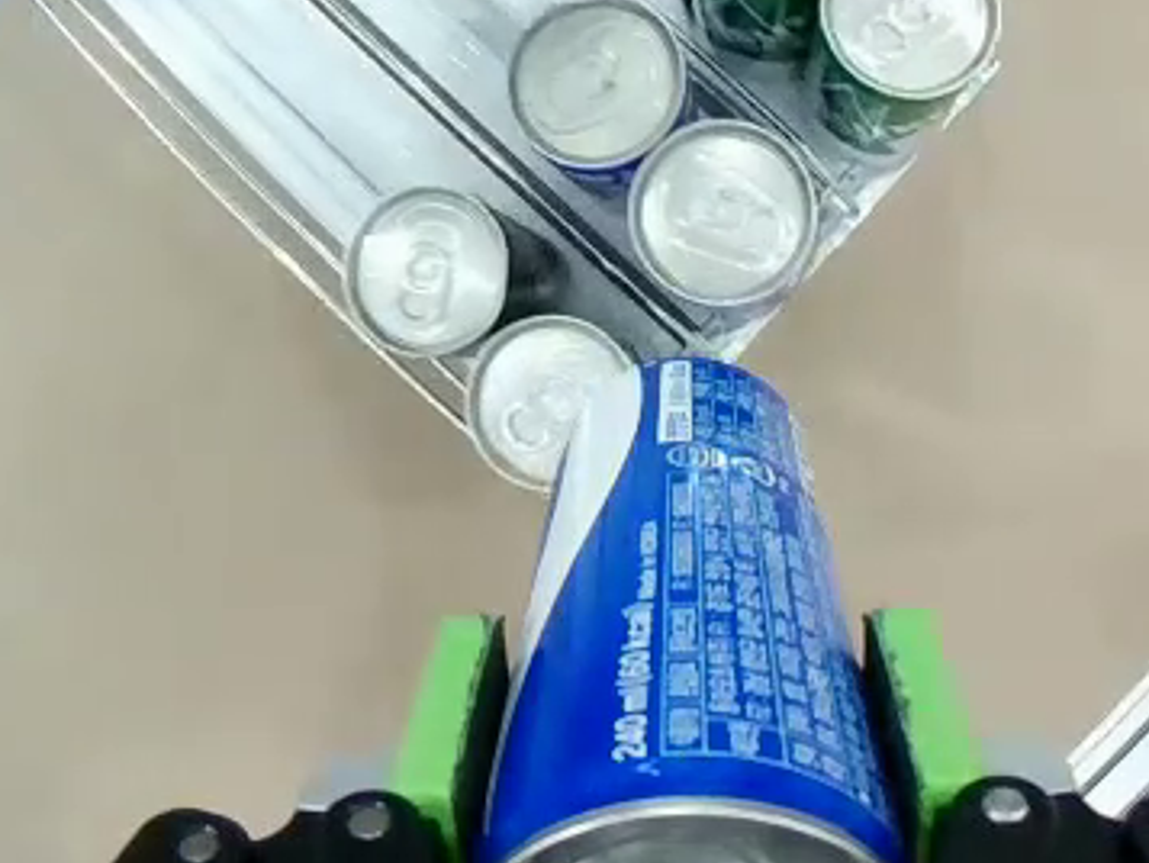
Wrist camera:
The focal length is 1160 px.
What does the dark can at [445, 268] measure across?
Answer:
approximately 5.5 centimeters
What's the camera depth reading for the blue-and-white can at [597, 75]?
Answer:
approximately 32.2 centimeters
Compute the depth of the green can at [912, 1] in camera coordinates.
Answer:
approximately 31.8 centimeters
